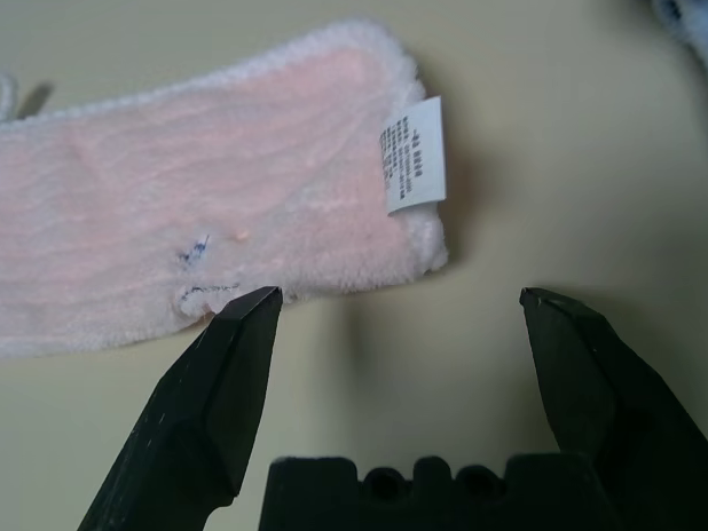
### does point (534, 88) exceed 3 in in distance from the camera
yes

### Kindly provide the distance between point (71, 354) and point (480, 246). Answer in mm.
My estimate is 169 mm.

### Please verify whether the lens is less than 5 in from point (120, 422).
no

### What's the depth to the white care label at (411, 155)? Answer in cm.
About 13.4 cm.

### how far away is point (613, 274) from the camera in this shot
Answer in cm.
Roughly 12.9 cm.

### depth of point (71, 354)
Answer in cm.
Roughly 18.5 cm from the viewpoint.

